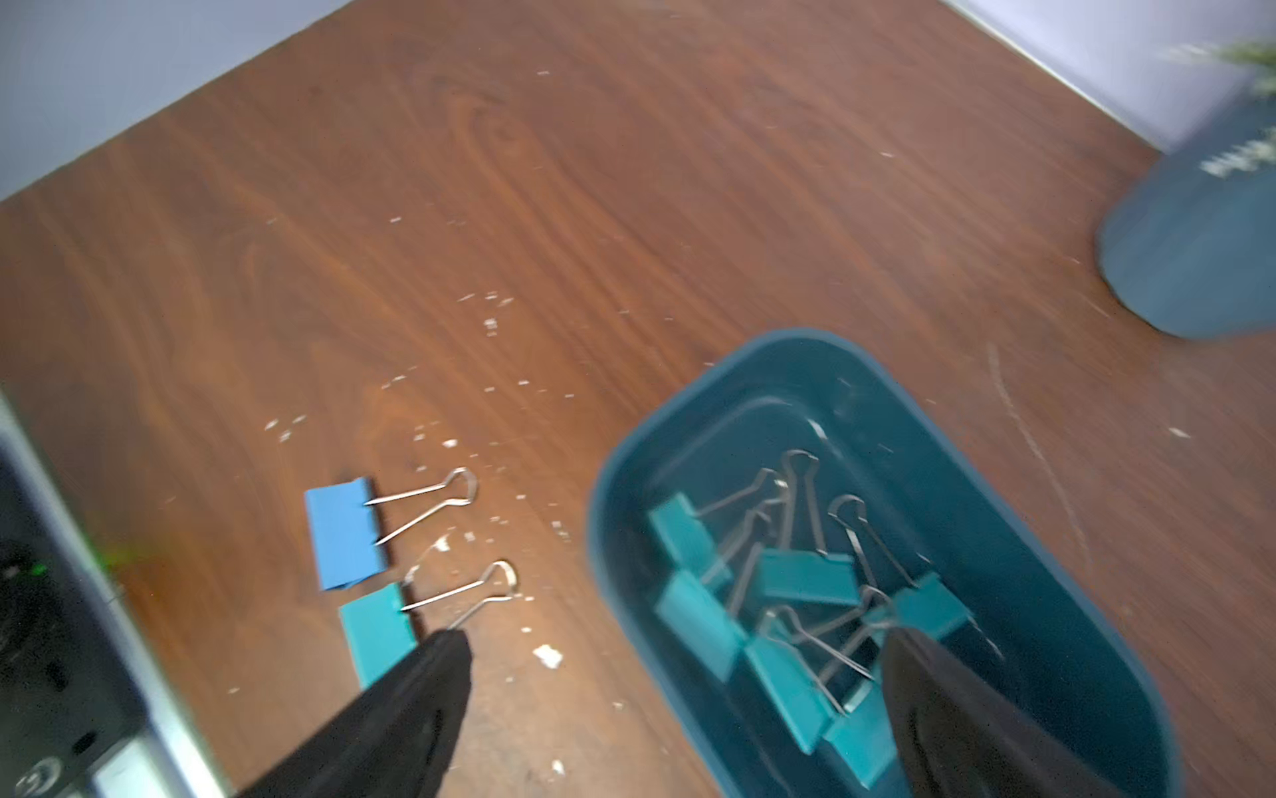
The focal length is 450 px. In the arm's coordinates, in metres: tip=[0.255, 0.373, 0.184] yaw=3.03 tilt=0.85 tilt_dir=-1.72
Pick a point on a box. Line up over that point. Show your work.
Box: at (1035, 554)
Where the gripper would land: (647, 621)
Error right in the image ≈ 0.169 m
Error up in the image ≈ 0.029 m
Image right, in the arm's axes = (cos(yaw), sin(yaw)) = (cos(3.03), sin(3.03)) = (-0.994, 0.111)
Image up, in the arm's axes = (-sin(yaw), cos(yaw)) = (-0.111, -0.994)
Move = error right × image right + error up × image up = 0.169 × (-0.994, 0.111) + 0.029 × (-0.111, -0.994) = (-0.171, -0.010) m
Target = tip + move = (0.255, 0.373) + (-0.171, -0.010) = (0.084, 0.363) m
Distance to move = √((-0.171)² + (-0.010)²) = 0.171 m
Already lined up (within 0.02 m)? 0.171 ≥ 0.02, so no
